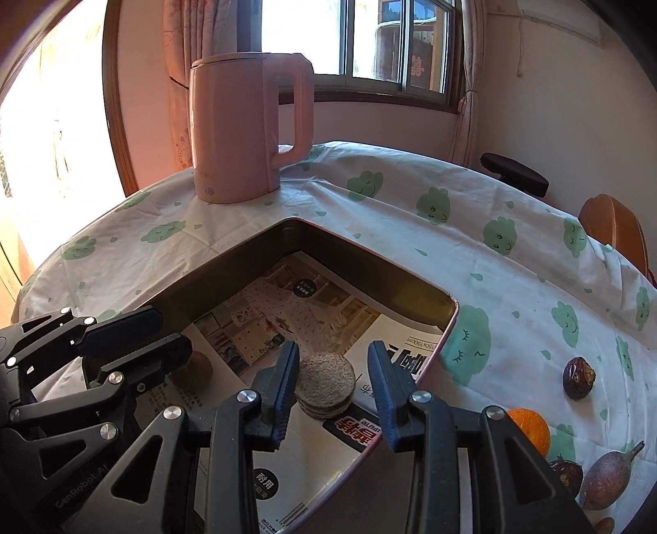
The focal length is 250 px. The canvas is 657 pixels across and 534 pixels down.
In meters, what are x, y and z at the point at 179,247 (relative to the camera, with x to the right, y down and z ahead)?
(-0.170, -0.039, 0.244)

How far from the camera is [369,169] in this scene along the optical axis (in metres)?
0.321

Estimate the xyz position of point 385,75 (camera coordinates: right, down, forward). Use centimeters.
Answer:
(35.1, -134.2, 119.2)

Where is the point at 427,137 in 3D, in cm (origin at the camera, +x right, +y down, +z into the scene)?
(72.6, -109.9, 157.6)

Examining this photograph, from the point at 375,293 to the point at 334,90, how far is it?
1273mm

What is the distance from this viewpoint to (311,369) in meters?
0.131

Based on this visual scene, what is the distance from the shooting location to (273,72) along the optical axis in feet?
0.733

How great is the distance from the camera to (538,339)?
164 millimetres

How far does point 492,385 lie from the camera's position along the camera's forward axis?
0.139 metres

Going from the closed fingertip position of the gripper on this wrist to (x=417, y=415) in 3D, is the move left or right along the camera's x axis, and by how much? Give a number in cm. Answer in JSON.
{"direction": "right", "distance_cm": 2.6}

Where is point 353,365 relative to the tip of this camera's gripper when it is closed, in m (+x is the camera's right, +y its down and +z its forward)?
(0.013, 0.016, 0.023)

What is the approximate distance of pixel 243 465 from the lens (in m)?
0.049

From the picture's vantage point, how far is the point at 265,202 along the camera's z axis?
320 mm

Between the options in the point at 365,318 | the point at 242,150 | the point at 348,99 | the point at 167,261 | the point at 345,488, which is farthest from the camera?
the point at 348,99

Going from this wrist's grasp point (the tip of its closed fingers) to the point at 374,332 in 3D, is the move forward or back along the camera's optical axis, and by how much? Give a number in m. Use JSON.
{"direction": "forward", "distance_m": 0.042}

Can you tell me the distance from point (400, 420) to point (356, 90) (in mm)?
1510

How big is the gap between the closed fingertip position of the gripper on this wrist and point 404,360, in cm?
5.3

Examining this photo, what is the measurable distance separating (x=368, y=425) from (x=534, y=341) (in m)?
0.164

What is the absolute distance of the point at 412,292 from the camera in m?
0.161

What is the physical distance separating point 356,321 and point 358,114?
136.3cm

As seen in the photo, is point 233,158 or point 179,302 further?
point 233,158

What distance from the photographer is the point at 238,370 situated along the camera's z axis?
0.148 metres

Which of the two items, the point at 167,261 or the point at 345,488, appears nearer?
the point at 345,488

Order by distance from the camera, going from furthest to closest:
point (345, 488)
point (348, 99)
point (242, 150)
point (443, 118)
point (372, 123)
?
1. point (443, 118)
2. point (372, 123)
3. point (348, 99)
4. point (242, 150)
5. point (345, 488)

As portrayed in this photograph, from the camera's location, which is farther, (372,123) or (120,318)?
(372,123)

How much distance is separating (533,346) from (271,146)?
0.382 m

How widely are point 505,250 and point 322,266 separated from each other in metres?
0.223
